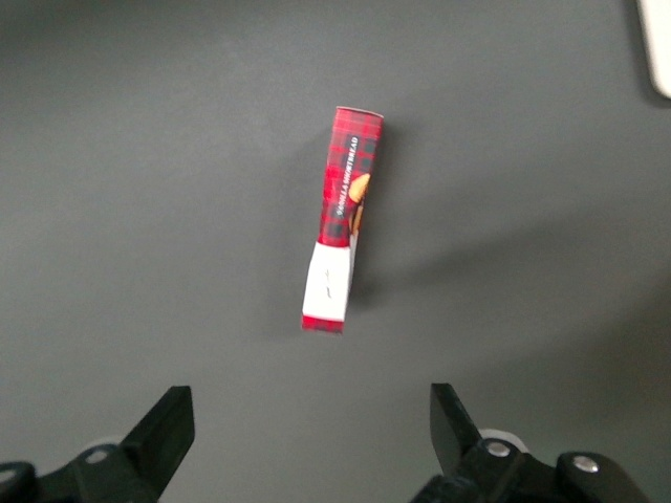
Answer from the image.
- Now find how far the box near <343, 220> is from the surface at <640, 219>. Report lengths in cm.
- 33.9 cm
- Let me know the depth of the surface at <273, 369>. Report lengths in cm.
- 51.0 cm
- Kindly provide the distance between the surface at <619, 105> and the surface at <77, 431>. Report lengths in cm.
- 76.8 cm
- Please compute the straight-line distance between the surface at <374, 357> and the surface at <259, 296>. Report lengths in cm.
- 16.0 cm
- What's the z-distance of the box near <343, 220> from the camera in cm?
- 35.5 cm
